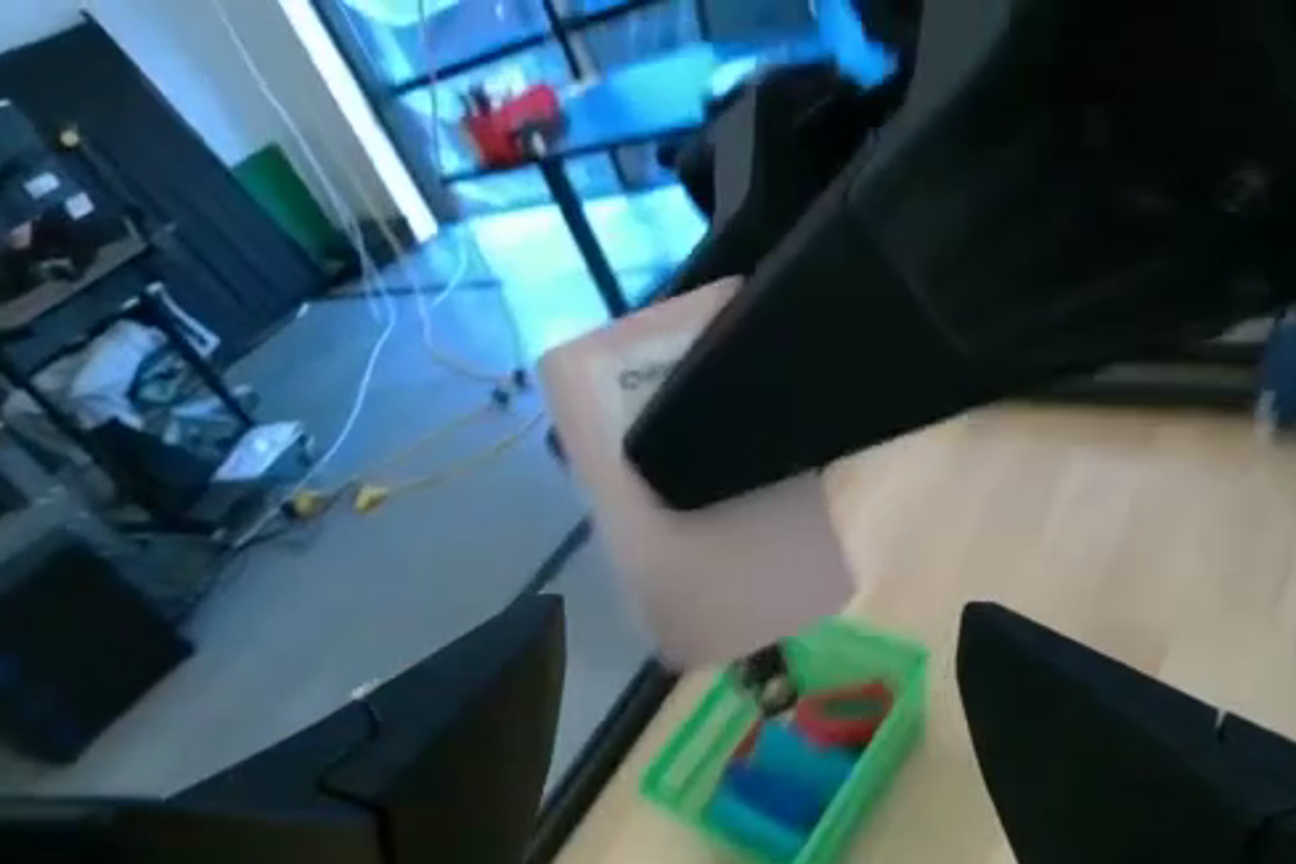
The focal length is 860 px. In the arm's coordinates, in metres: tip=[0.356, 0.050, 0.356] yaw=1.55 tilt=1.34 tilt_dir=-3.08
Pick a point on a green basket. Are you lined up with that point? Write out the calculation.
Green basket: at (791, 748)
Where the gripper would land, going straight down: (757, 635)
Gap right in the image: about -0.056 m (as if seen from straight overhead; perspective puts the point's pixel right of the landing spot)
Gap up in the image: about 0.241 m (as if seen from straight overhead; perspective puts the point's pixel below the landing spot)
Image right, in the arm's axes = (cos(yaw), sin(yaw)) = (cos(1.55), sin(1.55)) = (0.021, 1.000)
Image up, in the arm's axes = (-sin(yaw), cos(yaw)) = (-1.000, 0.021)
Move = gap right * image right + gap up * image up = -0.056 * (0.021, 1.000) + 0.241 * (-1.000, 0.021) = (-0.242, -0.051) m
Target = tip + move = (0.356, 0.050) + (-0.242, -0.051) = (0.114, -0.001) m
Length of the move = sqrt((-0.242)^2 + (-0.051)^2) = 0.247 m
Lined up (within 0.02 m)? 0.247 >= 0.02, so no
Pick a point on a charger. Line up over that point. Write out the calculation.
Charger: at (711, 518)
Where the gripper would land, going straight down: (757, 635)
Gap right in the image: about -0.001 m
Gap up in the image: about 0.008 m
Image right, in the arm's axes = (cos(yaw), sin(yaw)) = (cos(1.55), sin(1.55)) = (0.021, 1.000)
Image up, in the arm's axes = (-sin(yaw), cos(yaw)) = (-1.000, 0.021)
Move = gap right * image right + gap up * image up = -0.001 * (0.021, 1.000) + 0.008 * (-1.000, 0.021) = (-0.008, -0.001) m
Target = tip + move = (0.356, 0.050) + (-0.008, -0.001) = (0.348, 0.049) m
Length of the move = sqrt((-0.008)^2 + (-0.001)^2) = 0.008 m
Lined up already (within 0.02 m)? 0.008 < 0.02, so yes
